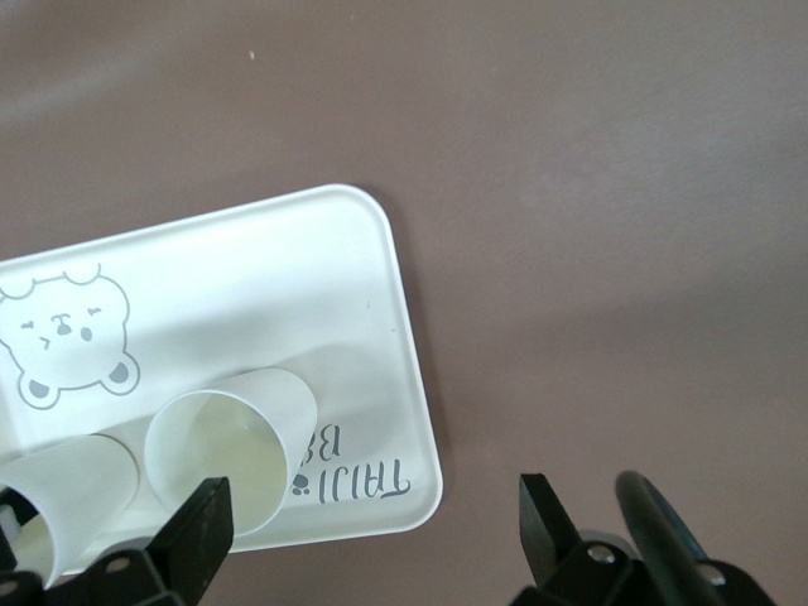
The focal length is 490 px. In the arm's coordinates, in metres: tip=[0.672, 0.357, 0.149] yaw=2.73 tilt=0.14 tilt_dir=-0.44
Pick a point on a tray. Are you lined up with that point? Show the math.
Tray: at (287, 280)
Where the gripper would land: (418, 376)
Gap right in the picture ≈ -0.082 m
Gap up in the picture ≈ 0.059 m
Picture right, in the arm's axes = (cos(yaw), sin(yaw)) = (cos(2.73), sin(2.73)) = (-0.916, 0.400)
Picture up, in the arm's axes = (-sin(yaw), cos(yaw)) = (-0.400, -0.916)
Move = gap right × picture right + gap up × picture up = -0.082 × (-0.916, 0.400) + 0.059 × (-0.400, -0.916) = (0.052, -0.087) m
New position = tip + move = (0.672, 0.357) + (0.052, -0.087) = (0.724, 0.270) m
Distance to move = √(0.052² + (-0.087)²) = 0.101 m
Lined up (within 0.02 m)? 0.101 ≥ 0.02, so no
